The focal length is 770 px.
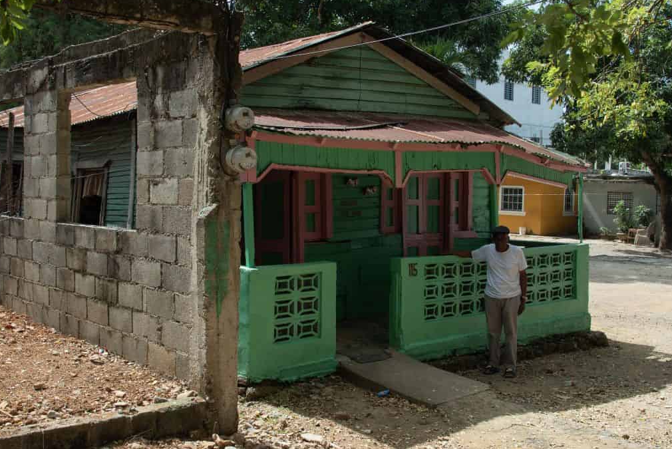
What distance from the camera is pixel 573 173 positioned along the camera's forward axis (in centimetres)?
1097

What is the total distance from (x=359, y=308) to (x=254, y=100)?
323cm

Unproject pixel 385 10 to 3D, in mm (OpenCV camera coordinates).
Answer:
(1263, -5503, 19933)

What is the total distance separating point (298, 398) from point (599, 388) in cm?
366

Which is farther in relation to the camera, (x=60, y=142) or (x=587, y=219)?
(x=587, y=219)

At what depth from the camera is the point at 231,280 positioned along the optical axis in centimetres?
622

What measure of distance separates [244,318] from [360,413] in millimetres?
1443

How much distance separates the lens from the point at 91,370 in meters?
7.07

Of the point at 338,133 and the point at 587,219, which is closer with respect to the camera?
the point at 338,133

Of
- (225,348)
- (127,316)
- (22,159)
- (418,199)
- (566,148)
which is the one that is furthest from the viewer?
(566,148)

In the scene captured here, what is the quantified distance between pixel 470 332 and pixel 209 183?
15.7 feet

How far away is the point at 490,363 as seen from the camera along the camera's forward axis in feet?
30.9

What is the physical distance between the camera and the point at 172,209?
22.0 ft

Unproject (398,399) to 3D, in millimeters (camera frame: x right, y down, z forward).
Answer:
(618, 1753, 7745)

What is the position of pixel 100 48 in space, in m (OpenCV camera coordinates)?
(-2.52, -1.88, 8.14)

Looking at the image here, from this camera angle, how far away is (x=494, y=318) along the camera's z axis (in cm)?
934

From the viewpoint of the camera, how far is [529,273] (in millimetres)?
10323

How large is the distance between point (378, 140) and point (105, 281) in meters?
3.18

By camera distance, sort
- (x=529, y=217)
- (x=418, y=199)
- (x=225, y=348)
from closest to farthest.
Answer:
(x=225, y=348), (x=418, y=199), (x=529, y=217)

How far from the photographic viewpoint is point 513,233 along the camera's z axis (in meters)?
30.3

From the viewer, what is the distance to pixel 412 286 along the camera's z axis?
9014 millimetres

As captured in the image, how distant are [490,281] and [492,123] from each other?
3.82 m

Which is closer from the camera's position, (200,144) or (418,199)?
(200,144)
